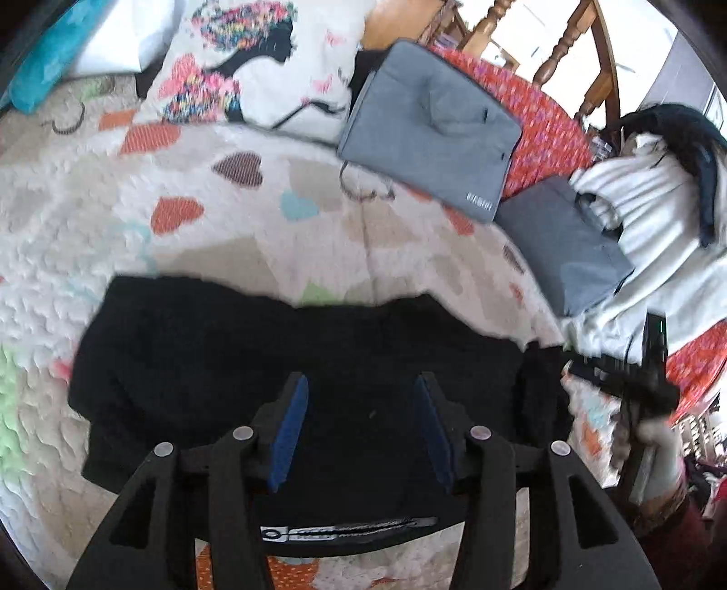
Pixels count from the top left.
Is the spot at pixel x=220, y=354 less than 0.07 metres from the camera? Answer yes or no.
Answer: no
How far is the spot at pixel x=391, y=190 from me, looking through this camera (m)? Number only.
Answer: 0.444
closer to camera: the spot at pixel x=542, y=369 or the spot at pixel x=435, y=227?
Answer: spot at pixel x=542, y=369
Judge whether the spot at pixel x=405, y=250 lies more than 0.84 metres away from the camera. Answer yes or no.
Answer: no
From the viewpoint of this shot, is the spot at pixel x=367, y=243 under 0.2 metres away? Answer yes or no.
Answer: no
